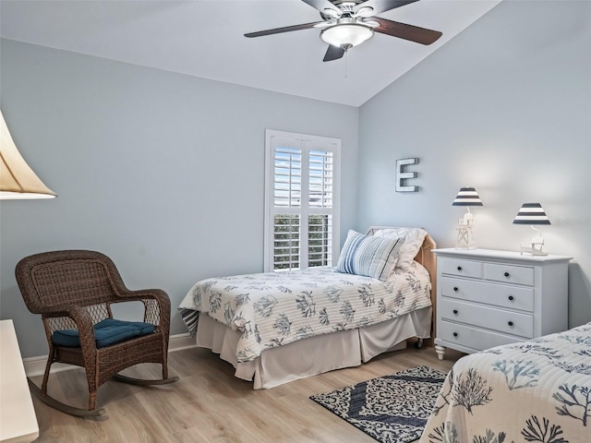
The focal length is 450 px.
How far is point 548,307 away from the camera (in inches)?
124

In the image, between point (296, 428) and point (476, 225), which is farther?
point (476, 225)

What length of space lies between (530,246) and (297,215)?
2176mm

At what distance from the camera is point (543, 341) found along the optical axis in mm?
2010

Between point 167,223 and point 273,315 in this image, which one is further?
point 167,223

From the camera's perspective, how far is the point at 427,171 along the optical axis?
445 cm

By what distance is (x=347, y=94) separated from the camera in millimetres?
4883

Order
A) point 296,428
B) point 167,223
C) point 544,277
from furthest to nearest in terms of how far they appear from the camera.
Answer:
point 167,223 > point 544,277 > point 296,428

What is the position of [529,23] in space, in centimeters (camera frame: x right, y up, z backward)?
(186, 157, -356)

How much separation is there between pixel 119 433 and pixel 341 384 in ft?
4.98

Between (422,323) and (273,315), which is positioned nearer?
(273,315)

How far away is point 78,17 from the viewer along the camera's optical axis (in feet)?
10.3

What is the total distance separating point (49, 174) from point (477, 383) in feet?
10.6

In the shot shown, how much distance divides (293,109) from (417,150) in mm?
1347

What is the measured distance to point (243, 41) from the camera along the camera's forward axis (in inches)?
147

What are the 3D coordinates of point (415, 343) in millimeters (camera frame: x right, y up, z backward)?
(1121, -1147, -4195)

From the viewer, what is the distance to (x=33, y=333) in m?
3.39

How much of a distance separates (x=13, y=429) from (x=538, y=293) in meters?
3.13

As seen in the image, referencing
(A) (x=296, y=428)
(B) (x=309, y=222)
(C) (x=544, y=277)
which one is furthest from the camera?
(B) (x=309, y=222)

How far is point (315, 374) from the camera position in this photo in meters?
3.43

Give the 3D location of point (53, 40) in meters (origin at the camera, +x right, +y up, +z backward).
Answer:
(-1.81, 1.35, -3.34)

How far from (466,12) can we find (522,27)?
471 mm

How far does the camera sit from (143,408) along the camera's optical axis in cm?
282
